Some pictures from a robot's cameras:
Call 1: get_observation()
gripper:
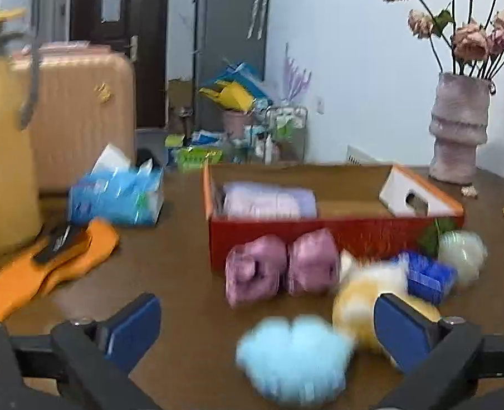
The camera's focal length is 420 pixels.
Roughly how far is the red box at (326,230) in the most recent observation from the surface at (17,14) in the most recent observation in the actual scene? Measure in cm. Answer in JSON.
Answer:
{"estimate_cm": 46}
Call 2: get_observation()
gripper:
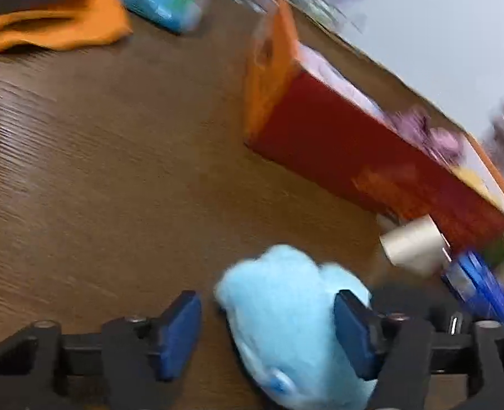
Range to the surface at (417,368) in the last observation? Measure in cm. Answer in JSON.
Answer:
{"estimate_cm": 7}
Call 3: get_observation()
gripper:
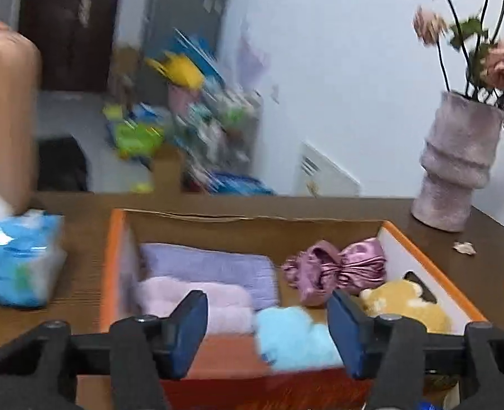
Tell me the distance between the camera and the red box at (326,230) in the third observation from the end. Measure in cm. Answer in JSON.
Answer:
{"estimate_cm": 46}
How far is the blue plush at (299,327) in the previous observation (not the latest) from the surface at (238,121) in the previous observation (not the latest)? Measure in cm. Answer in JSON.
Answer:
{"estimate_cm": 20}
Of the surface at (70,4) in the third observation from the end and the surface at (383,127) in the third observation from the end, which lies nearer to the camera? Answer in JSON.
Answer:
{"estimate": "surface at (383,127) in the third observation from the end"}
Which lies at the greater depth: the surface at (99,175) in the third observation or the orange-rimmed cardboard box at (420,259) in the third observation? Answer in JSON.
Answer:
{"estimate": "surface at (99,175) in the third observation"}
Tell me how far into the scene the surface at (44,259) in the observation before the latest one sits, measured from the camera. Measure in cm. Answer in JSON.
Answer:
{"estimate_cm": 15}
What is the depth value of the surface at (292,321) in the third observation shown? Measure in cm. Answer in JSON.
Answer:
{"estimate_cm": 34}
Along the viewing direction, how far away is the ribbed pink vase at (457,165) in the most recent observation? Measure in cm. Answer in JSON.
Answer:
{"estimate_cm": 63}
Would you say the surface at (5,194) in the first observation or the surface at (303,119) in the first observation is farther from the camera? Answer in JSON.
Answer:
{"estimate": "surface at (303,119) in the first observation"}
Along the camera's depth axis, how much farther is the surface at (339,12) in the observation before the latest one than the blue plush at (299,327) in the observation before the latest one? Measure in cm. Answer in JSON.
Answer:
{"estimate_cm": 188}
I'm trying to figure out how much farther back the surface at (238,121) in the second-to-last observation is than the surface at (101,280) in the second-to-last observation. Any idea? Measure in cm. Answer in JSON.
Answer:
{"estimate_cm": 15}
